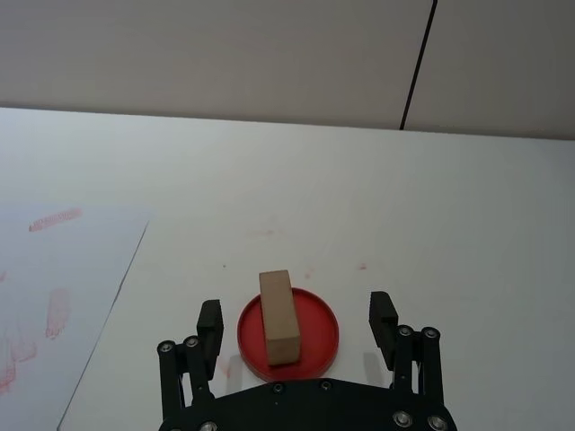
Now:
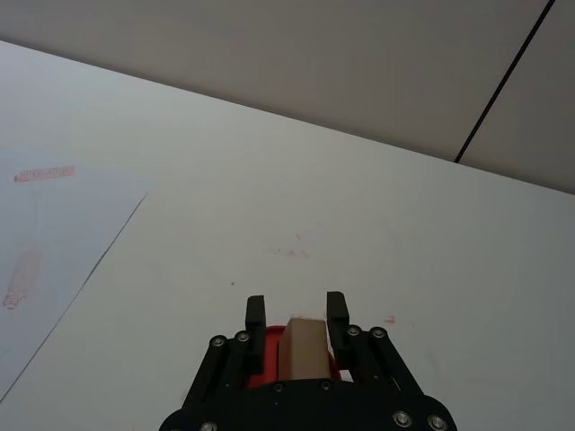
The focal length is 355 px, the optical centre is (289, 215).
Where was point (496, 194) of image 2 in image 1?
[439, 149]
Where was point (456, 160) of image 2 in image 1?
[401, 127]
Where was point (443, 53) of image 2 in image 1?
[365, 38]
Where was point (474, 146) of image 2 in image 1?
[413, 113]
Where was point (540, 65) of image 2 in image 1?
[448, 32]
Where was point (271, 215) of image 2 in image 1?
[246, 207]
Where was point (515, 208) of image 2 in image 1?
[457, 158]
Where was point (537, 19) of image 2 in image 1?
out of view
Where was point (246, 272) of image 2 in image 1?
[234, 257]
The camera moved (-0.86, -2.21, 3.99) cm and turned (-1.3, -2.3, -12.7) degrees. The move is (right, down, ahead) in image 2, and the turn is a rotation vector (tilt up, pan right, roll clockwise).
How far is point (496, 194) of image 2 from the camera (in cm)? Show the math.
In image 1: (439, 149)
Lens distortion: small
Without the rotation = (439, 149) rotated by (1.3, 2.3, 12.7) degrees = (469, 176)
Parallax in x = 469 - 496 = -27 px
Pixels from centre = 469 - 289 = 180 px
Depth = (focal length * move right - pixels from centre * move ahead) / parallax = (355 * (-0.86) - 180 * 3.99) / (-27) = (-305.3 - 718.2) / (-27) = -1023.5 / (-27) = 37.9 cm
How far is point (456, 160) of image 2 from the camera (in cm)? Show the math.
In image 1: (401, 127)
Lens distortion: small
Without the rotation = (401, 127) rotated by (1.3, 2.3, 12.7) degrees = (435, 146)
Parallax in x = 435 - 456 = -21 px
Pixels from centre = 435 - 289 = 146 px
Depth = (focal length * move right - pixels from centre * move ahead) / parallax = (355 * (-0.86) - 146 * 3.99) / (-21) = (-305.3 - 582.54) / (-21) = -887.84 / (-21) = 42.3 cm
